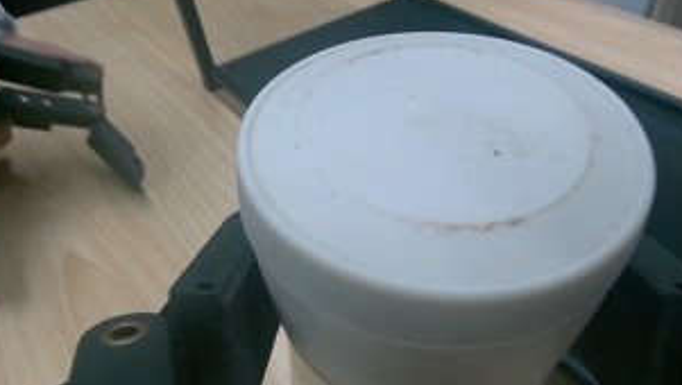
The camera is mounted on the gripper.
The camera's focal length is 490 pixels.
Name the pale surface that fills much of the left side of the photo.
A wood-grain tabletop
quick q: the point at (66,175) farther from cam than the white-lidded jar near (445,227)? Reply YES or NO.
YES.
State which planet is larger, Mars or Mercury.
Mars
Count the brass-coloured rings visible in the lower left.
One
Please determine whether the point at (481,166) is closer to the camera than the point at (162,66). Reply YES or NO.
YES.
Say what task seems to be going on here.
Gripping a round white container
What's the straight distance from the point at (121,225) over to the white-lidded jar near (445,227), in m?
0.228m.
